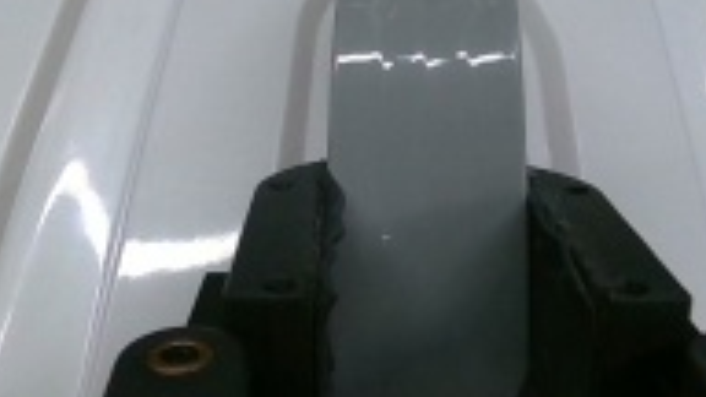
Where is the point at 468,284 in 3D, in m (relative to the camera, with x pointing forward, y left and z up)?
(0.111, -0.016, -0.012)

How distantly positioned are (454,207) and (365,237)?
1.3cm

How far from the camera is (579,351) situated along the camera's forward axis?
0.268ft

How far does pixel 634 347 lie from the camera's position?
0.251ft

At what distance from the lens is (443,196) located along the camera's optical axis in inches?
4.46

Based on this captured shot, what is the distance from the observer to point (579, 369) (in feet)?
0.267

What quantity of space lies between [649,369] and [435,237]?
4.1 centimetres

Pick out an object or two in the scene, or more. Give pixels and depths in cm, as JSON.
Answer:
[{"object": "grey handle", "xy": [424, 123], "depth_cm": 11.8}]

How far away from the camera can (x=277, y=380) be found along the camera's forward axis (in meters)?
0.078

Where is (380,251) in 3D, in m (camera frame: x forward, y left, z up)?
(0.112, -0.004, -0.007)

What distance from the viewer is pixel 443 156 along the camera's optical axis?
0.379 feet

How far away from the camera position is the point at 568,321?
8.6 cm

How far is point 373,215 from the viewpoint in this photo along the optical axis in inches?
4.44
